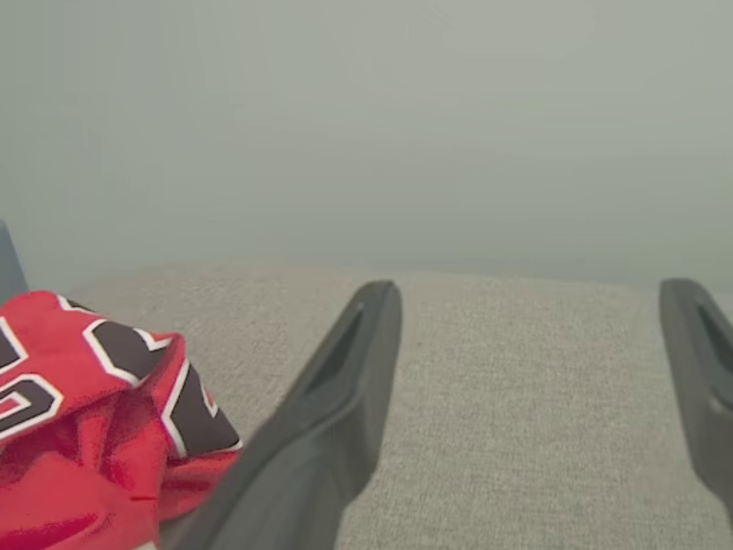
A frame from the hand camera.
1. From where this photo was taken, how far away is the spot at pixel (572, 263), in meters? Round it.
About 0.71 meters from the camera.
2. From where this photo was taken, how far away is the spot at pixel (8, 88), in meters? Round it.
About 0.77 meters from the camera.
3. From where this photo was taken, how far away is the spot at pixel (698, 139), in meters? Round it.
About 0.60 meters from the camera.
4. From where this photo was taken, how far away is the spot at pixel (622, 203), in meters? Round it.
About 0.66 meters from the camera.
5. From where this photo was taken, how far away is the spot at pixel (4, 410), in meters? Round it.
About 0.24 meters from the camera.
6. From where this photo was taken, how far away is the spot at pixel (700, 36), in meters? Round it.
About 0.56 meters from the camera.
